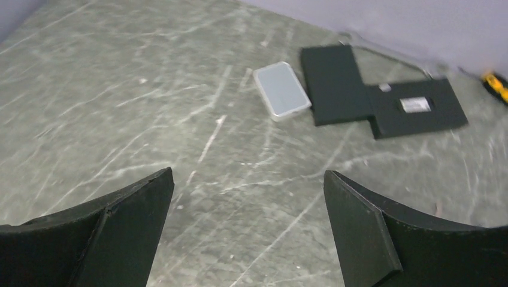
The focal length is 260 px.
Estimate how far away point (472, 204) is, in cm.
41.4
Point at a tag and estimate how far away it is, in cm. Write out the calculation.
Location: (415, 104)
Edge pixels: (402, 106), (428, 103)
Apparent span = √((428 - 402)² + (106 - 103)²) = 26 px
Actual span ≈ 4.8 cm
Depth = focal length · actual span / apparent span = 260 · 4.8 / 26 = 48.0 cm
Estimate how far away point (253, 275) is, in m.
0.376
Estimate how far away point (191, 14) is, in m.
0.565
